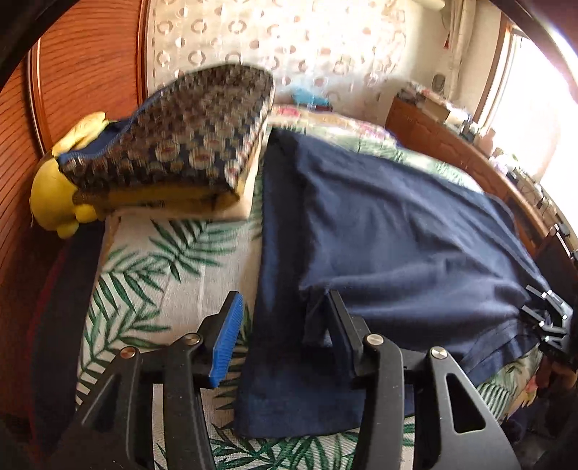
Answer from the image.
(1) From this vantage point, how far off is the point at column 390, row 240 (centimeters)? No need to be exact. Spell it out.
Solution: Seventeen centimetres
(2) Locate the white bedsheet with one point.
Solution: column 170, row 275
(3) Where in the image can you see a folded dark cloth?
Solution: column 181, row 141
